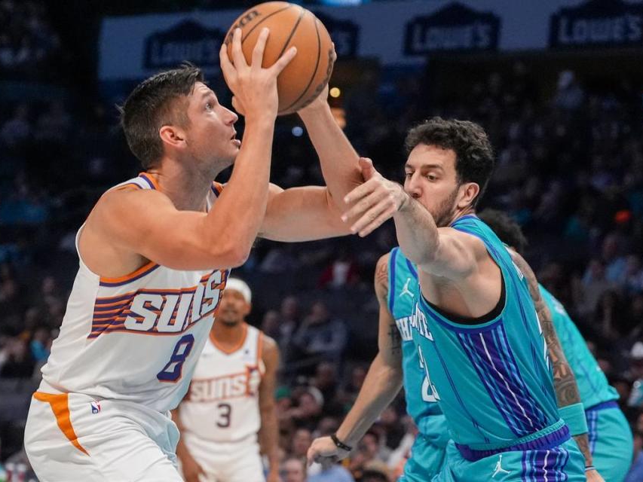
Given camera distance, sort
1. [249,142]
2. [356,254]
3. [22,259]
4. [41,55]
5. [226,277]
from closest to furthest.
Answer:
[249,142] < [226,277] < [356,254] < [22,259] < [41,55]

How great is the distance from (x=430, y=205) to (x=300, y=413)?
21.8ft

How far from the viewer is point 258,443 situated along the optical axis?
787 cm

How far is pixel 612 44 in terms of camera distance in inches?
571

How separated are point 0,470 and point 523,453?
7089 mm

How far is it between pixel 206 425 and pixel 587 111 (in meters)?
8.47

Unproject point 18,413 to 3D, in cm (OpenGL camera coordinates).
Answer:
(-375, -213, -1252)

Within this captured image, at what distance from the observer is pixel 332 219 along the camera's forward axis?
3814 mm

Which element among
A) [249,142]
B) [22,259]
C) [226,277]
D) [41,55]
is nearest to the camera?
[249,142]

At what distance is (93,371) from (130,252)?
466 mm

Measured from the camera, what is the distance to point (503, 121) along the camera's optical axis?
15.2 metres

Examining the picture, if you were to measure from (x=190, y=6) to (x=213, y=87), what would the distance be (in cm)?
307

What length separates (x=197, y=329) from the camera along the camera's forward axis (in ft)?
12.0

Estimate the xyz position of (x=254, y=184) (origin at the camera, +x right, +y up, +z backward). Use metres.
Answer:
(-0.21, 0.17, -3.09)

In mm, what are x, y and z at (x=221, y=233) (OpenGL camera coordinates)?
(-304, 22, -3064)

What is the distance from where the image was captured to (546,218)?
42.6ft

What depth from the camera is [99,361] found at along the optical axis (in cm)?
353

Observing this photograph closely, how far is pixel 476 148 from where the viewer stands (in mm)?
3950

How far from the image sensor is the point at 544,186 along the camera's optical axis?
1362 centimetres

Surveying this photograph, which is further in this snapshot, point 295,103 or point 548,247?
point 548,247

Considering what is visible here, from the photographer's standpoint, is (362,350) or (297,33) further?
(362,350)

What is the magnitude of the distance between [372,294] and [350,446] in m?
7.79
